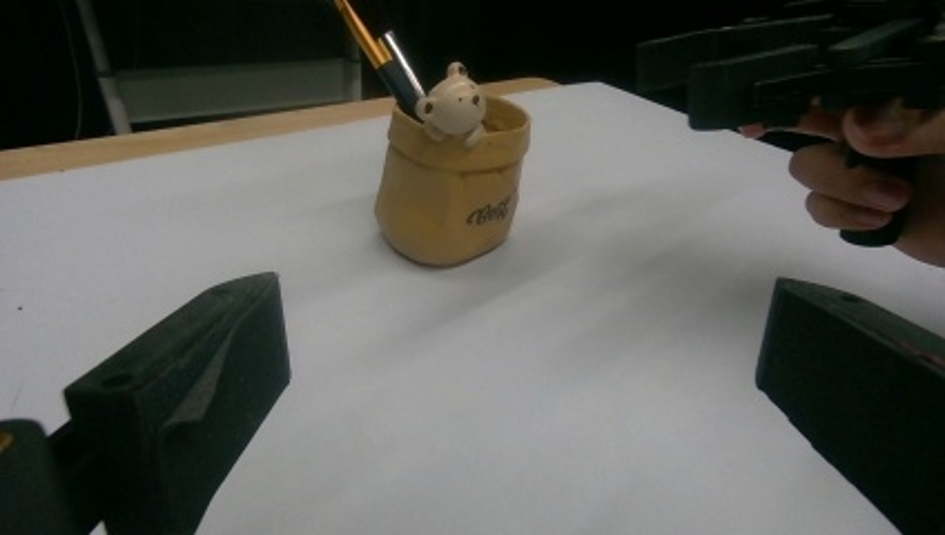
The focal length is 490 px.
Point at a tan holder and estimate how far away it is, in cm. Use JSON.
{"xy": [446, 195], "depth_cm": 24.8}
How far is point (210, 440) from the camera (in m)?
0.062
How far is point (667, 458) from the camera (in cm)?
19.2
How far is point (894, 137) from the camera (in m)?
0.190
